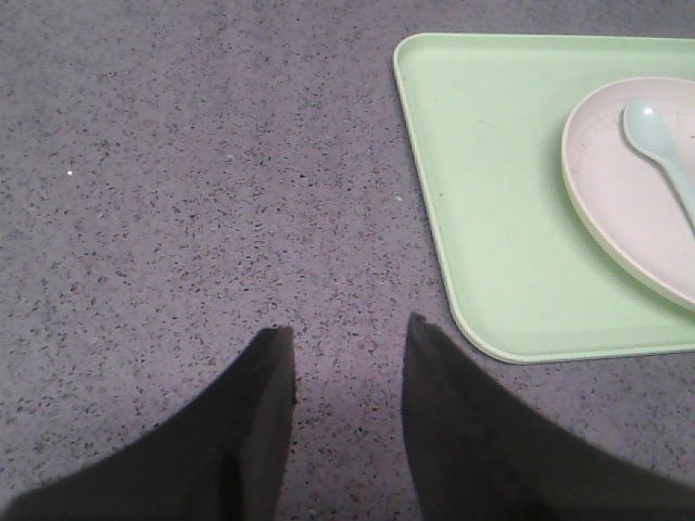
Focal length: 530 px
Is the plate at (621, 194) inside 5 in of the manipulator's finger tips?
no
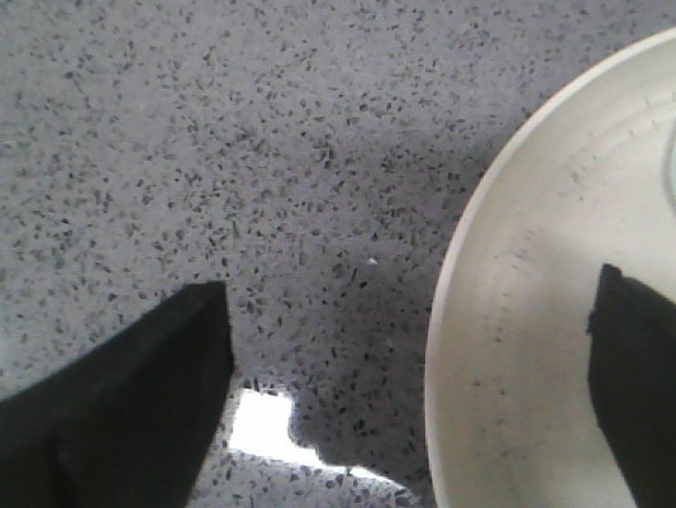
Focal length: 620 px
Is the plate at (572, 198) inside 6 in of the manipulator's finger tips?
yes
